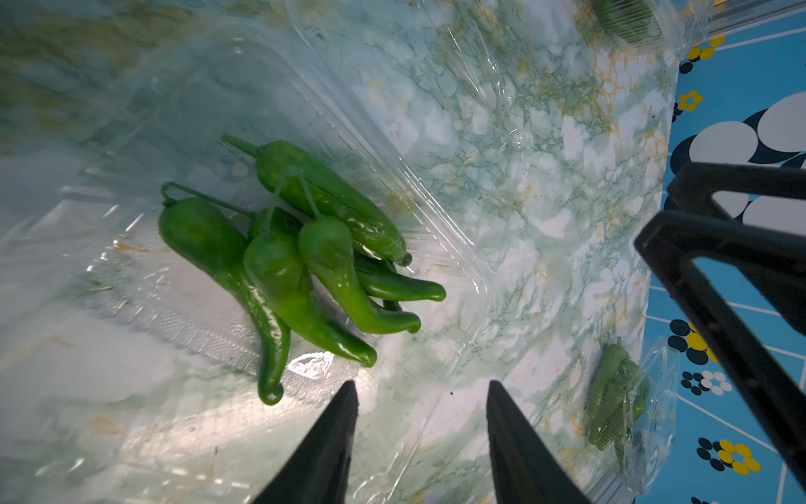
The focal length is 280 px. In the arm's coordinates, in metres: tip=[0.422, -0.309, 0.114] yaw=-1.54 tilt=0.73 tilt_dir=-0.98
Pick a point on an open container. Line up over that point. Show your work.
Open container: pixel (418, 196)
Where the gripper would land: (336, 327)
Gap right in the image ≈ 0.069 m
Gap up in the image ≈ 0.066 m
Image right, in the arm's axes = (cos(yaw), sin(yaw)) = (cos(-1.54), sin(-1.54)) = (0.031, -1.000)
Image up, in the arm's axes = (-sin(yaw), cos(yaw)) = (1.000, 0.031)
Move = gap right × image right + gap up × image up = 0.069 × (0.031, -1.000) + 0.066 × (1.000, 0.031) = (0.068, -0.067) m
New position = tip + move = (0.422, -0.309) + (0.068, -0.067) = (0.490, -0.376) m
Length of the move = √(0.068² + (-0.067)²) = 0.095 m
Lined up already (within 0.02 m)? 0.095 ≥ 0.02, so no
